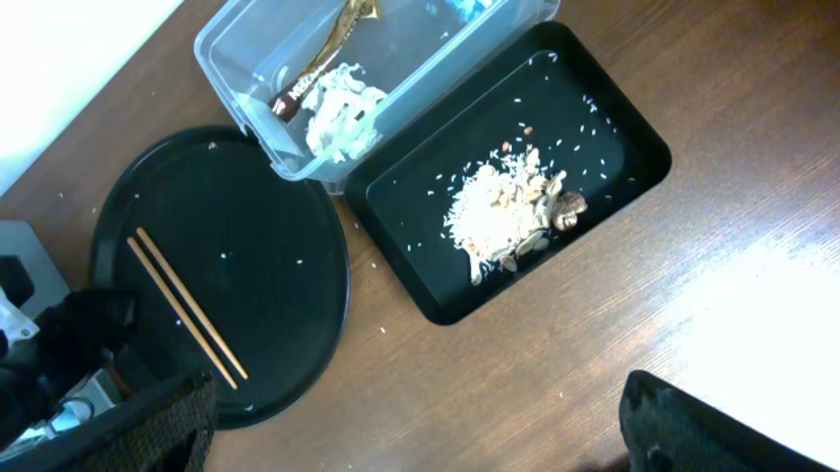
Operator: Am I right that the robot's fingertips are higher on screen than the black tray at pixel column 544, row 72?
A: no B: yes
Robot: A
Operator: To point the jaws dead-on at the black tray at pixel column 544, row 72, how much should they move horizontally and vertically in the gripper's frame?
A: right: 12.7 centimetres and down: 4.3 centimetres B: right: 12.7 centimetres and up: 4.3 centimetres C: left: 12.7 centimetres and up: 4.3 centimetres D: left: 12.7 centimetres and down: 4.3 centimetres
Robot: B
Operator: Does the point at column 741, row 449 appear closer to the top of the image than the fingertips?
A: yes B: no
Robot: B
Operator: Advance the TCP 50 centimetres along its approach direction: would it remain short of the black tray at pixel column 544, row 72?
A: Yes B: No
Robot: B
